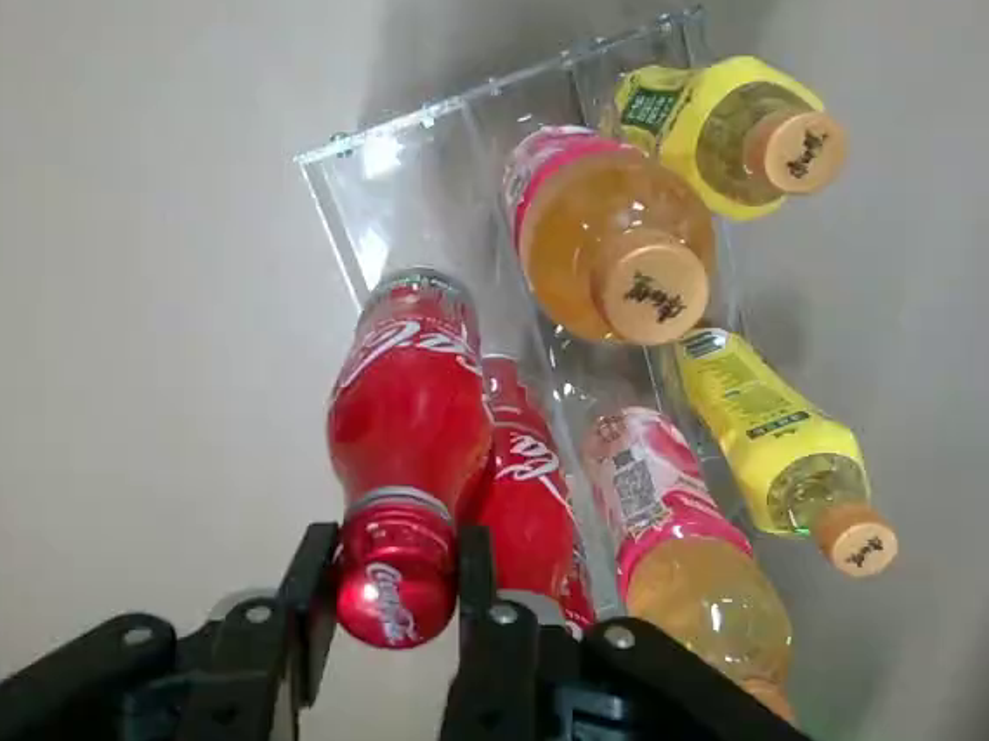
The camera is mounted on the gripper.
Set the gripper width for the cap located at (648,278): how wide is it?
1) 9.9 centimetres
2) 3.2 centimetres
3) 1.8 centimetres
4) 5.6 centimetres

2

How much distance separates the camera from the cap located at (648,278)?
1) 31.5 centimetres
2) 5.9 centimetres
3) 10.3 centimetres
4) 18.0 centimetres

4

